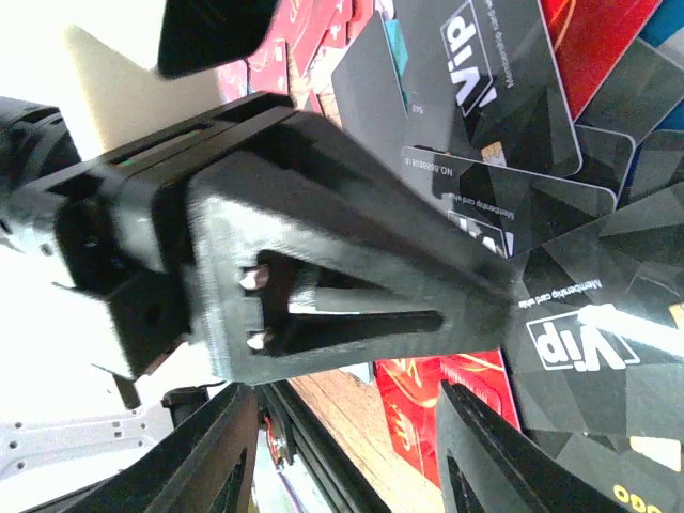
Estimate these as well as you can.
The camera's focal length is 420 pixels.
**Would a person carrying the black rail at [310, 449] over to the red card at [487, 374] have to move it toward the right or the left side of the photo? Return JSON.**
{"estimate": "right"}

**Is the black rail at [310, 449] a place that the red card at [487, 374] reaches by moving closer to the camera or farther from the camera? Return JSON.**
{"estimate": "farther"}

